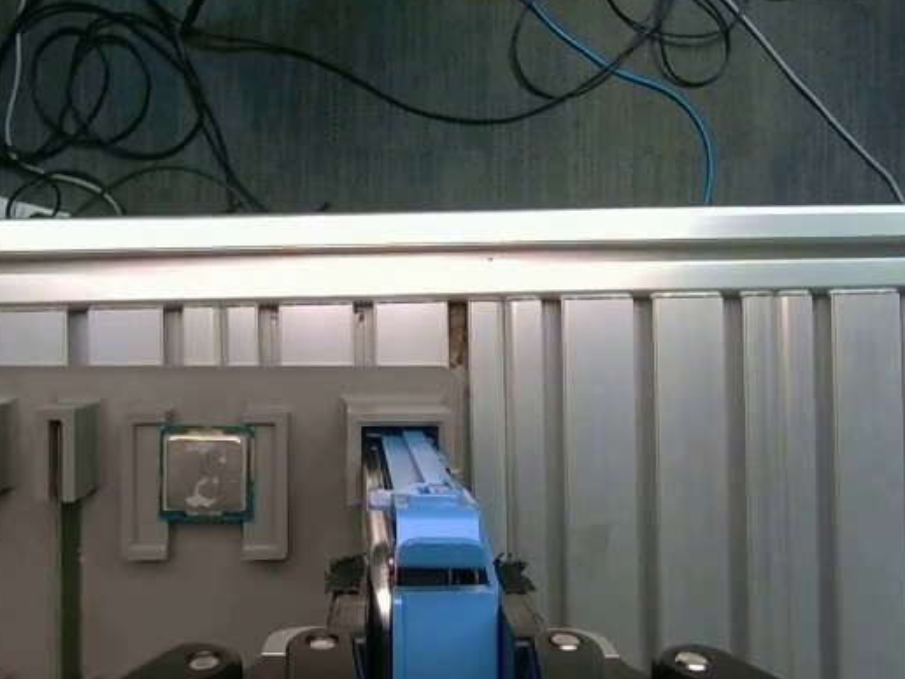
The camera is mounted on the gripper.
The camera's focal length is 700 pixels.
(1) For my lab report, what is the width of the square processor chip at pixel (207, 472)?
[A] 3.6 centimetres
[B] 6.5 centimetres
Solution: A
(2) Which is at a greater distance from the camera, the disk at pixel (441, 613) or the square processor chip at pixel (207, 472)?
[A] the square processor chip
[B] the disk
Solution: A
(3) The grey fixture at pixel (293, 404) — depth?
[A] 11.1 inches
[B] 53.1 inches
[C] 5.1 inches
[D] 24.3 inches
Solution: A
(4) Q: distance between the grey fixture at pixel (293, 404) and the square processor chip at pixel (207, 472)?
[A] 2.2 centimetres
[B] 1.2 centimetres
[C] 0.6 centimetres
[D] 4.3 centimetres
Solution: D
